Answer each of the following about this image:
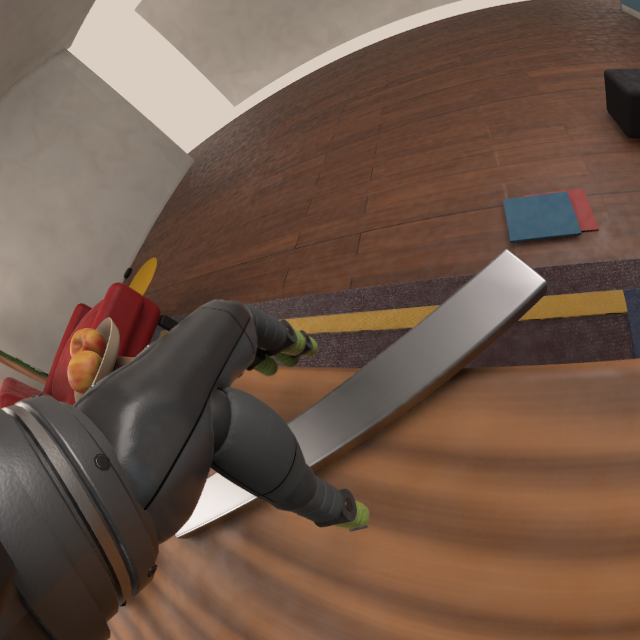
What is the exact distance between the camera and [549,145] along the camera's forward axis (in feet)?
3.474

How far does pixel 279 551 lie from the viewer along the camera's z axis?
189 mm

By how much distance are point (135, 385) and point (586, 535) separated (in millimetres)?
208

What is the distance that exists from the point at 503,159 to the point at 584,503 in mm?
1535

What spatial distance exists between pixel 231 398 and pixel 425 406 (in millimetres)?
133

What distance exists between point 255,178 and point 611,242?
2585 millimetres

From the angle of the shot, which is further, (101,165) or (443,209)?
(101,165)

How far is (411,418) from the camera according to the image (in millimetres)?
188

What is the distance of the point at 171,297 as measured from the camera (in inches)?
94.92

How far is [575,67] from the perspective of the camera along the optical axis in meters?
1.122

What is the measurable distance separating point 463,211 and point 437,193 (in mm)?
188

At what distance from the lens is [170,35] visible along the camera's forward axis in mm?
3935

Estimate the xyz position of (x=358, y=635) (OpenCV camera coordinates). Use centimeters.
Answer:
(2.4, 19.6, 13.0)

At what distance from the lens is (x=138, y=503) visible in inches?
2.20

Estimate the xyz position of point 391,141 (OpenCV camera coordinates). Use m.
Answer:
(0.436, -1.088, 1.715)

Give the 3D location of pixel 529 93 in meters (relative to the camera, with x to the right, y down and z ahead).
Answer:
(1.223, -1.322, 1.257)

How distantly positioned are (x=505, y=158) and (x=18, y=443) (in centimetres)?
165.0

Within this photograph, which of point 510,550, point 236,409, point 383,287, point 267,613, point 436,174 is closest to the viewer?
point 236,409

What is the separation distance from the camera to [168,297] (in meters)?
2.451

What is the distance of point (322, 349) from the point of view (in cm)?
126.3

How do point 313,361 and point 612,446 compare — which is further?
point 313,361

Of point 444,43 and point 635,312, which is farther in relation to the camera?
point 444,43

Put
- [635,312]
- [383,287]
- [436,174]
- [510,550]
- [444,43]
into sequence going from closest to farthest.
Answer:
1. [510,550]
2. [635,312]
3. [383,287]
4. [436,174]
5. [444,43]
